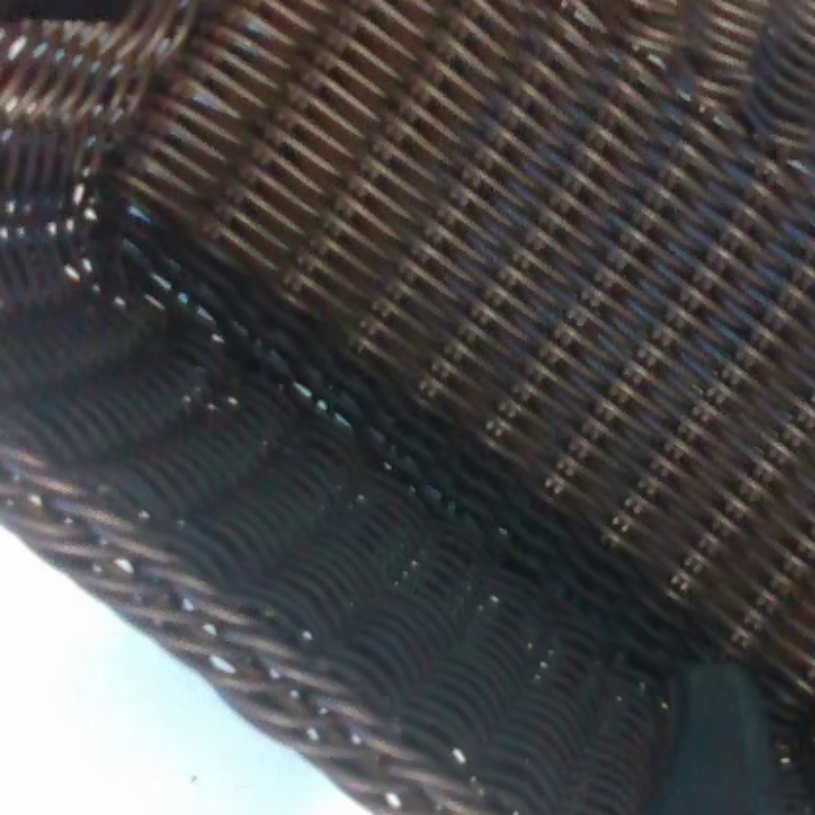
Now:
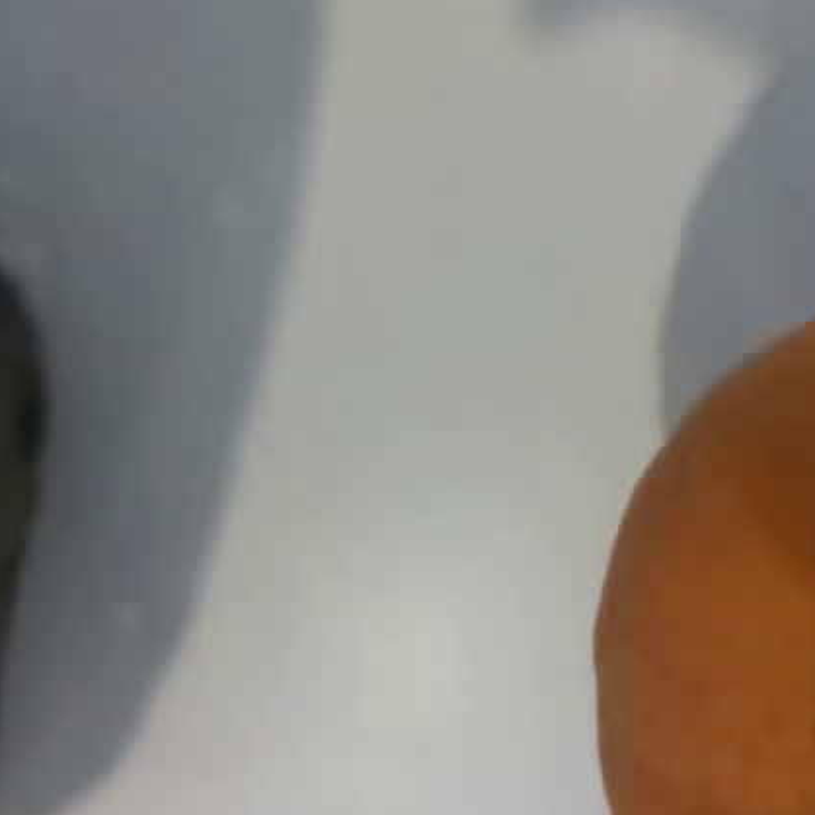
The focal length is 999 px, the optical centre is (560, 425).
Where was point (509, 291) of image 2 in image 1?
out of view
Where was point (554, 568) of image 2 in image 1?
out of view
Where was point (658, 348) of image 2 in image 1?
out of view
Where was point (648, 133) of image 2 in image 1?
out of view
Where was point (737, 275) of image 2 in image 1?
out of view
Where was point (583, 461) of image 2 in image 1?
out of view
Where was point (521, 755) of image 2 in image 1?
out of view
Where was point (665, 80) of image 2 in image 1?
out of view
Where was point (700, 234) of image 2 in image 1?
out of view
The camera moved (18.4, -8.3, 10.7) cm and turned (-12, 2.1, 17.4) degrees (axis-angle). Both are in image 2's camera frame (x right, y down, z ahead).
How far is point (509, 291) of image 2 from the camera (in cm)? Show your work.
Match in image 1: out of view, so can't triangulate
Depth by eye ≈ 18.7 cm
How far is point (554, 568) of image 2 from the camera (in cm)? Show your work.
Match in image 1: out of view, so can't triangulate
Depth by eye ≈ 20.0 cm
